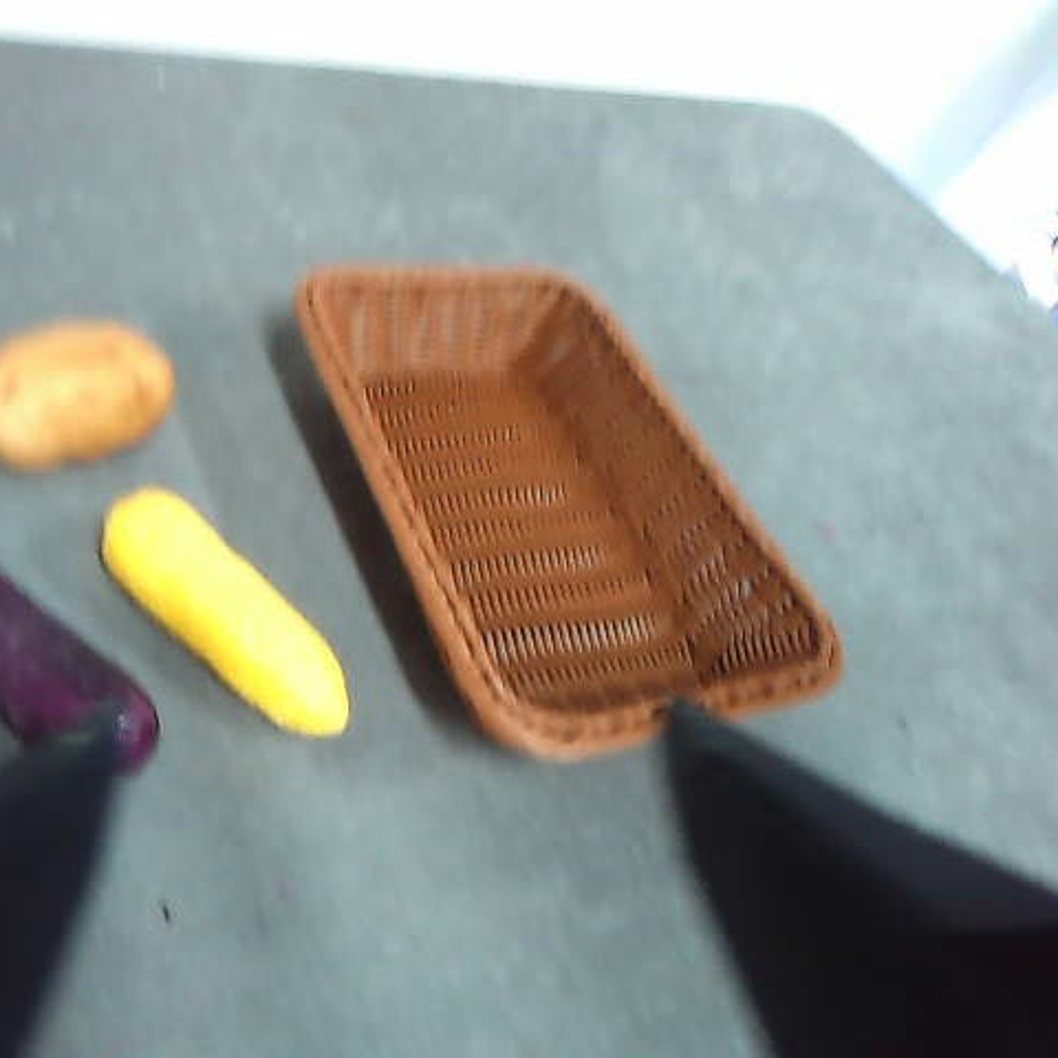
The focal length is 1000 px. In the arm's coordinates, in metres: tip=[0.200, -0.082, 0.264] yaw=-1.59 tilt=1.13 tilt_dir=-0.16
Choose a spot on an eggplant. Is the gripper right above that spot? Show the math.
Eggplant: at (5, 629)
Spot straight below the gripper: below the picture
Error right in the picture: about -0.086 m
Error up in the picture: about 0.155 m
Picture right, in the arm's axes = (cos(yaw), sin(yaw)) = (cos(-1.59), sin(-1.59)) = (-0.019, -1.000)
Picture up, in the arm's axes = (-sin(yaw), cos(yaw)) = (1.000, -0.019)
Move = error right * picture right + error up * picture up = -0.086 * (-0.019, -1.000) + 0.155 * (1.000, -0.019) = (0.157, 0.083) m
Goal = tip + move = (0.200, -0.082) + (0.157, 0.083) = (0.357, 0.001) m
Length of the move = sqrt(0.157^2 + 0.083^2) = 0.178 m
Lined up (within 0.02 m)? 0.178 >= 0.02, so no
